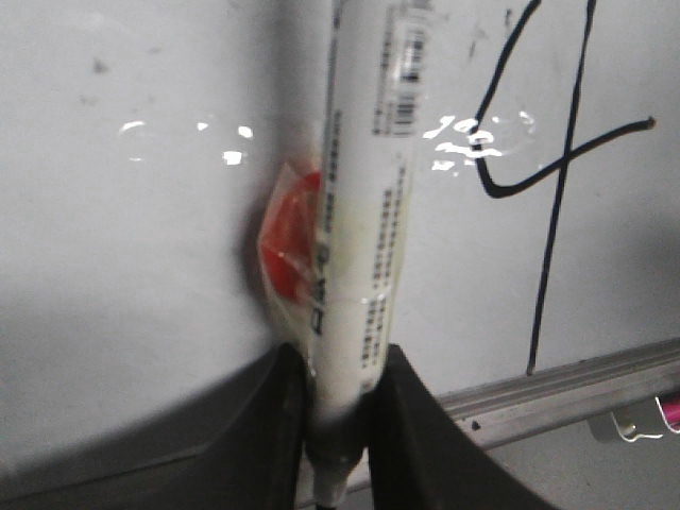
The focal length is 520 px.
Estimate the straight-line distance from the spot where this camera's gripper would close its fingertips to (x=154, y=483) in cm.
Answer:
4.7

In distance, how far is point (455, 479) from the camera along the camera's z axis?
68mm

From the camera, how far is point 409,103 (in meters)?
0.08

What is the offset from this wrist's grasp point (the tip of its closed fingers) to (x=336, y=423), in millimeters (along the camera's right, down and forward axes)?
(0, 3, -16)

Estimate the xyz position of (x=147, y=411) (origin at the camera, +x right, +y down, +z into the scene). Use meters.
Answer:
(-0.042, 0.039, 0.115)

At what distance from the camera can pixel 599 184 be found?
0.15 meters

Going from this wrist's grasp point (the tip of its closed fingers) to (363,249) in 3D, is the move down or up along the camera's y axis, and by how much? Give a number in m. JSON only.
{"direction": "up", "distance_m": 0.030}

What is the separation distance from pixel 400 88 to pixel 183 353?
0.07 metres

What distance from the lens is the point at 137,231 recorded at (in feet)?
0.34

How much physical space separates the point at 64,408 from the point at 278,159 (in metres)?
0.07

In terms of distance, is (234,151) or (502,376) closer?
(234,151)

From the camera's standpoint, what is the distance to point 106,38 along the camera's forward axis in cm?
9.2

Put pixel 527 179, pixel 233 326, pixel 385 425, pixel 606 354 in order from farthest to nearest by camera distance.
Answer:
pixel 606 354 > pixel 527 179 > pixel 233 326 > pixel 385 425

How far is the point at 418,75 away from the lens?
0.08 meters

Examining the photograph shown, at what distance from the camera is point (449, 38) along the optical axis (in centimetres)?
11.8

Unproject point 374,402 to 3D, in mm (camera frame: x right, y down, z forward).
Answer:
(6, 31, 98)

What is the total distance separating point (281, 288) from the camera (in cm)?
10.4

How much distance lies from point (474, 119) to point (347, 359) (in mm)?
67

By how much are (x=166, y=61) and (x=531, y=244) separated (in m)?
0.10

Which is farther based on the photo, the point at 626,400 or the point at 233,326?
the point at 626,400

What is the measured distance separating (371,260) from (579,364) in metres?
0.12

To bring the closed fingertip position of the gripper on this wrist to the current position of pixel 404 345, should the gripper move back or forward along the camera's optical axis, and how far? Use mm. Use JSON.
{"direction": "forward", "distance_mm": 23}

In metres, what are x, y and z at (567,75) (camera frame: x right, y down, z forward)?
(0.058, -0.040, 0.134)

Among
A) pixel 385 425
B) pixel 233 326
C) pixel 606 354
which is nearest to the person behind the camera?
pixel 385 425

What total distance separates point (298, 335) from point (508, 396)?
8.3cm

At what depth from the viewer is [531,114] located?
13.3 centimetres

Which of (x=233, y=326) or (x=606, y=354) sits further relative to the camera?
(x=606, y=354)
